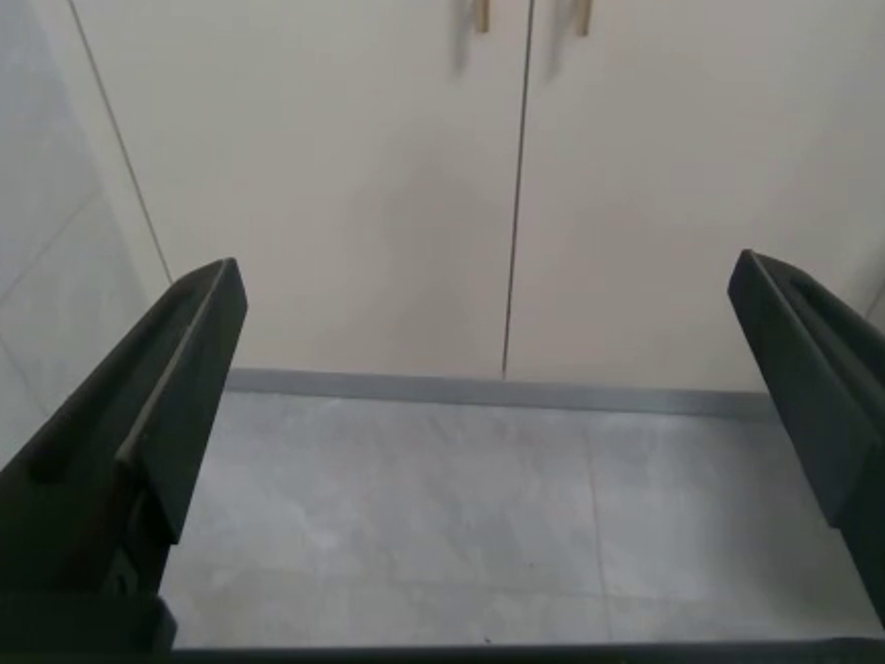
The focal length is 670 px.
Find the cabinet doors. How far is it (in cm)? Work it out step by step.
Location: (320, 138)
Endpoints: (130, 156), (515, 156)
Apparent size = 515 − 130 = 385 px
Real size ≈ 40.2 cm
Distance = focal length × real size / apparent size = 670 × 40.2 / 385 = 70.0 cm
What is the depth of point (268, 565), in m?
0.822
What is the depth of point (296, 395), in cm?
103.2
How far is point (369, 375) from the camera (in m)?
0.978
